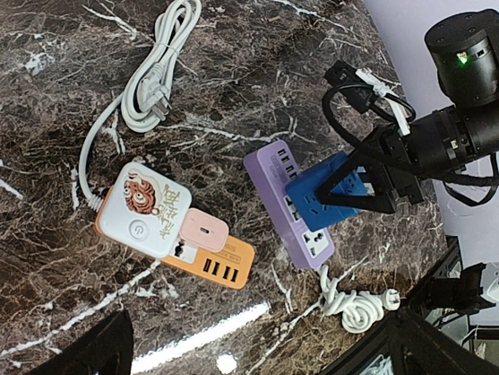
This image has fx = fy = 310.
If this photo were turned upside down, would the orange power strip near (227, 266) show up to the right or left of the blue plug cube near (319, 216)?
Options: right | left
right
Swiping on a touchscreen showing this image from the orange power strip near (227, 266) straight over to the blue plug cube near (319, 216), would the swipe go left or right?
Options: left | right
right
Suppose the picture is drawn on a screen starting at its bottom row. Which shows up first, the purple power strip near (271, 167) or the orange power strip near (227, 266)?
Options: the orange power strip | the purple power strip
the orange power strip
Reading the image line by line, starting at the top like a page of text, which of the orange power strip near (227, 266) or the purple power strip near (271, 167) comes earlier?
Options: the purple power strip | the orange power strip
the purple power strip
